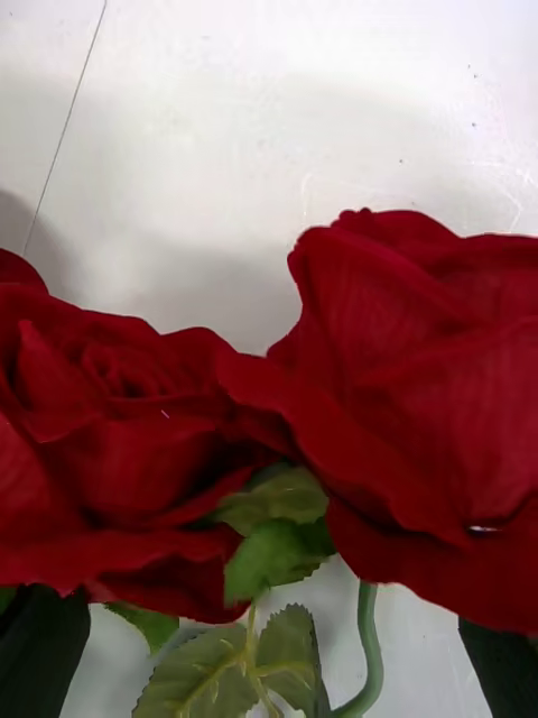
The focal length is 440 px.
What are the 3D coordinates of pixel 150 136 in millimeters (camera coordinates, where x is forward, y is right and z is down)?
(125, -32, -64)

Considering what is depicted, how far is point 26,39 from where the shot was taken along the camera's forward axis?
0.13 metres

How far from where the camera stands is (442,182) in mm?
119

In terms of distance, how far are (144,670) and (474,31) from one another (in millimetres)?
209

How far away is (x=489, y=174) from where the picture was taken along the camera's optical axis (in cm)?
11.8

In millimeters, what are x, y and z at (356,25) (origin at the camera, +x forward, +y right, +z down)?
(119, 25, -91)

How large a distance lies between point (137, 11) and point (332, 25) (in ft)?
0.18

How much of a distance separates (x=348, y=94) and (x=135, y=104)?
60mm

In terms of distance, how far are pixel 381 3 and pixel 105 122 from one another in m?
0.08

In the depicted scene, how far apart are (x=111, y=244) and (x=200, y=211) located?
28 mm

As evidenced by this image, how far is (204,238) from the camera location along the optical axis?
12.6 cm

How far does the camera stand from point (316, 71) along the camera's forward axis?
4.73 inches

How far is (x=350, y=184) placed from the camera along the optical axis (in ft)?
0.40

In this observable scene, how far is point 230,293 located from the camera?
0.414 ft

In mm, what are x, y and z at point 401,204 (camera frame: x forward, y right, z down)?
(121, 38, -43)

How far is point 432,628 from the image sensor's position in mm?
129

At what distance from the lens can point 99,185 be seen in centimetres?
12.7

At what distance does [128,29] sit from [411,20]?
0.258 ft
